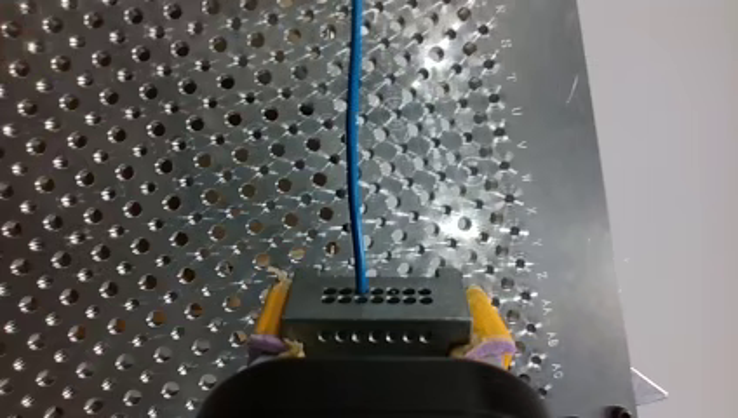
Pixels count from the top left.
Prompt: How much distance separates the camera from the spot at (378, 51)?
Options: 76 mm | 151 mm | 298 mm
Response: 298 mm

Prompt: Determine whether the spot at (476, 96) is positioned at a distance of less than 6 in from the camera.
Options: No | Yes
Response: No

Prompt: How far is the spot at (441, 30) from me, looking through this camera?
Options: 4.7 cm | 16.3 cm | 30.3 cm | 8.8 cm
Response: 30.3 cm

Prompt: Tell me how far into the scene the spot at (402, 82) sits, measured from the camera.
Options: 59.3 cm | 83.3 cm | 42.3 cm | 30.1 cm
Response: 30.1 cm

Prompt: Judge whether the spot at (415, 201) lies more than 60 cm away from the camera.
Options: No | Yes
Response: No

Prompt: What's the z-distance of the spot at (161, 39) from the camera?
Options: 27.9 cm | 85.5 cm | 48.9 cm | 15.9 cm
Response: 27.9 cm

